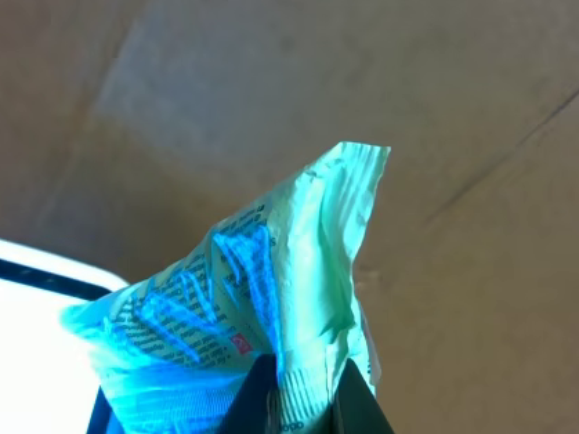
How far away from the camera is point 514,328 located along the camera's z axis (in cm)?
24.0

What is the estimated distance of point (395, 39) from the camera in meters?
0.16

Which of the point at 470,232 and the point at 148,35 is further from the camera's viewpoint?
the point at 470,232

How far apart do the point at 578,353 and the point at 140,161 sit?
0.842 feet

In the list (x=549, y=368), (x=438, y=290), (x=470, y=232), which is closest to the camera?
(x=470, y=232)

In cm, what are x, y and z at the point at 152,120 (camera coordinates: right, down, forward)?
(-5.8, -4.1, 19.5)

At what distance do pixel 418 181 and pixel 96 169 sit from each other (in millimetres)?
148

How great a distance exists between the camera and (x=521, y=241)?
0.677 ft

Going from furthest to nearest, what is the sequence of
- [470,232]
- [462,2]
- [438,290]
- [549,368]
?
[549,368], [438,290], [470,232], [462,2]

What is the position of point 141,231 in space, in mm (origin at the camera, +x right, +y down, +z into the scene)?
(-75, 7, 232)

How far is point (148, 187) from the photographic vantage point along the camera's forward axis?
215 millimetres

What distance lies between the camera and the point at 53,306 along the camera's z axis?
161 mm

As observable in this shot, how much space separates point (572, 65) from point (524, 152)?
0.122ft

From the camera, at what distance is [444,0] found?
0.15m

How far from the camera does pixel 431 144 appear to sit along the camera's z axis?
185mm

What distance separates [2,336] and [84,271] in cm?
3.3

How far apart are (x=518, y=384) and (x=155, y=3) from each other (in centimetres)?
28.2

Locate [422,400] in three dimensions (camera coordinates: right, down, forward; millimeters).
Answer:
(87, 120, 287)

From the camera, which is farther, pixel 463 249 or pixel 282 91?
pixel 463 249

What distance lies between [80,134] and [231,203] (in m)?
0.07

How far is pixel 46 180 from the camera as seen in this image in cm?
22.0

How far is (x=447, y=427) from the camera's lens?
30.2cm
